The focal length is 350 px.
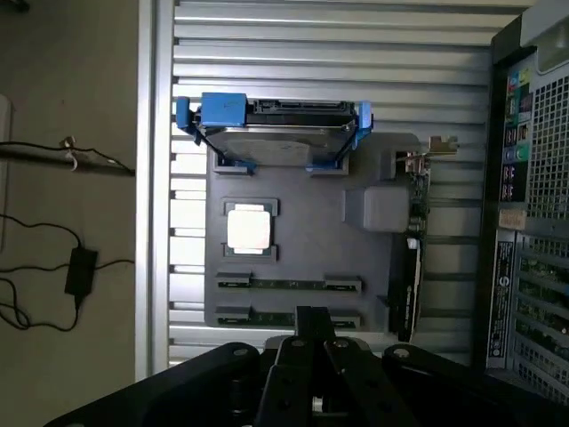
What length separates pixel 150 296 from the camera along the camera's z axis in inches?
14.98

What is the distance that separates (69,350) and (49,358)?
0.279 feet

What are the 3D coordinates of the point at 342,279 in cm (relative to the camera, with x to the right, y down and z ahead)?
(5.8, 6.1, 34.5)

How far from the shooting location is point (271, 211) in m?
0.35

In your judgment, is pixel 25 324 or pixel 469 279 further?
pixel 25 324

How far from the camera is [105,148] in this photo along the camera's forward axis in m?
1.21

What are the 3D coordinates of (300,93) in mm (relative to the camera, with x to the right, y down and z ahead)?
(18, -130, 366)

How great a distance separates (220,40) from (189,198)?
0.17 meters

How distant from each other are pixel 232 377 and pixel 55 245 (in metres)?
1.39

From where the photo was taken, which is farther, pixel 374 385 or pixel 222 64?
pixel 222 64

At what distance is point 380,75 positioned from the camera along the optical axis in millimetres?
362

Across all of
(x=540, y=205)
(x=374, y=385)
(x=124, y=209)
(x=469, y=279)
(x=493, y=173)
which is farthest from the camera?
(x=124, y=209)

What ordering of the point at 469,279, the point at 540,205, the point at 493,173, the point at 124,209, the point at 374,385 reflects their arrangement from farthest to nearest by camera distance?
1. the point at 124,209
2. the point at 469,279
3. the point at 493,173
4. the point at 540,205
5. the point at 374,385

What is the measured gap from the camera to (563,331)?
0.28 meters

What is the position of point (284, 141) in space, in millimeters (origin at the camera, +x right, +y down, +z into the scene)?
(0, -52, 240)

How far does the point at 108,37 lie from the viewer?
1.19m

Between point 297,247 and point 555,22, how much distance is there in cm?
28.0

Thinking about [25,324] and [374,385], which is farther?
[25,324]

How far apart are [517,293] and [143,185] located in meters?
0.39

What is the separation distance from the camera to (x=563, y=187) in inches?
10.46

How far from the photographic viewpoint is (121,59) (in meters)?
1.19

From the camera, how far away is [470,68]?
359mm

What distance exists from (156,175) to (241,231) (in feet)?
0.38
